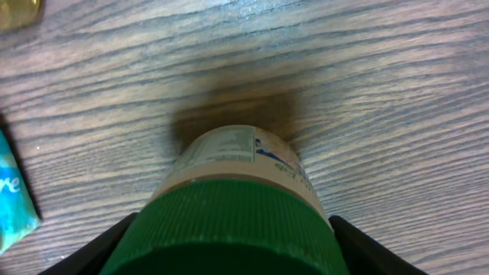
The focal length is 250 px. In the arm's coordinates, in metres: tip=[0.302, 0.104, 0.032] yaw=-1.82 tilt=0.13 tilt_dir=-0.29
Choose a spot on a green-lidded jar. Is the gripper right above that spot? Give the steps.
Green-lidded jar: at (231, 220)
Spot straight below the gripper: (242, 179)
Gap right in the picture ~ -0.001 m
Gap up in the picture ~ 0.025 m (as if seen from straight overhead; perspective puts the point's pixel below the landing spot)
Picture right, in the arm's axes = (cos(yaw), sin(yaw)) = (cos(-1.82), sin(-1.82)) = (-0.247, -0.969)
Picture up, in the arm's axes = (-sin(yaw), cos(yaw)) = (0.969, -0.247)
Move = gap right * picture right + gap up * picture up = -0.001 * (-0.247, -0.969) + 0.025 * (0.969, -0.247) = (0.024, -0.005) m
New position = tip + move = (0.302, 0.104) + (0.024, -0.005) = (0.326, 0.099) m
Length of the move = sqrt(0.024**2 + (-0.005)**2) = 0.025 m
Lined up (within 0.02 m)? 0.025 >= 0.02, so no
